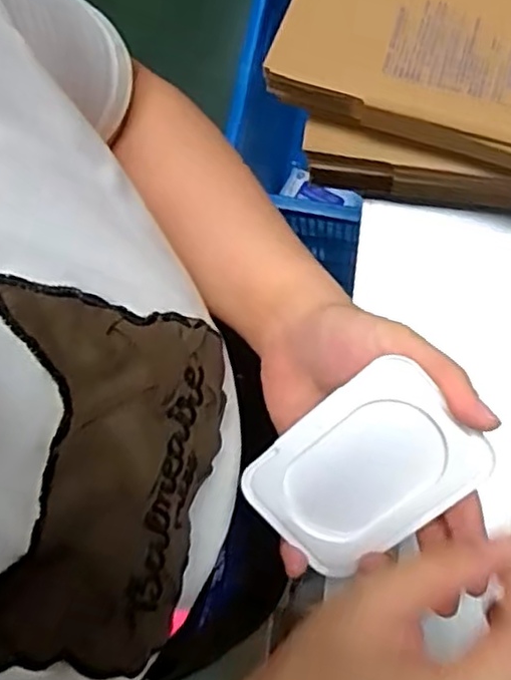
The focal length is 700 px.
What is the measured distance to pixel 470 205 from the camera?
447 mm

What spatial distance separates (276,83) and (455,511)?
0.820 ft

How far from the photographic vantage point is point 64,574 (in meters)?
0.261

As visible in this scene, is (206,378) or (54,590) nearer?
(54,590)

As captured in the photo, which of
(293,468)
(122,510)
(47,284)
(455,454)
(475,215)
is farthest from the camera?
(475,215)

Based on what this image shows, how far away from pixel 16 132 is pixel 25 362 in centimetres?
8.3

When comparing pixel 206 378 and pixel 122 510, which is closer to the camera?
pixel 122 510

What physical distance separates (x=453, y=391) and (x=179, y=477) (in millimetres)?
122

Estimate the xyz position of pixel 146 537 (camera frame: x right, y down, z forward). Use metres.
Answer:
(-0.042, 0.077, 0.288)

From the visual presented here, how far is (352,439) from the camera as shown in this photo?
0.326 meters

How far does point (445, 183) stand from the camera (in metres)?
0.415

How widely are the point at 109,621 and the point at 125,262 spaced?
136 millimetres

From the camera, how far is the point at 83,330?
26.1 cm

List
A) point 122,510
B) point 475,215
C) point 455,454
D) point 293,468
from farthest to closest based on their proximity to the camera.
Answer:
point 475,215, point 293,468, point 455,454, point 122,510

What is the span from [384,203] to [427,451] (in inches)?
8.29

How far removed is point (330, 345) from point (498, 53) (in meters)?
0.191

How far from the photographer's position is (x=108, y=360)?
0.269 meters

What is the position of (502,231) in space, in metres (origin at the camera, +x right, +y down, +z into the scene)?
(0.166, -0.073, 0.453)

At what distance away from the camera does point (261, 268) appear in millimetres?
363

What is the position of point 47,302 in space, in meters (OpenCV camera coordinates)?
(-0.071, -0.013, 0.250)

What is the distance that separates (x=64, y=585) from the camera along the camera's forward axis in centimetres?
26.1

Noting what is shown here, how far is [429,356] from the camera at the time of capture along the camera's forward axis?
30.3 cm

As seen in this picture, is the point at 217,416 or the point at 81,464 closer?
the point at 81,464
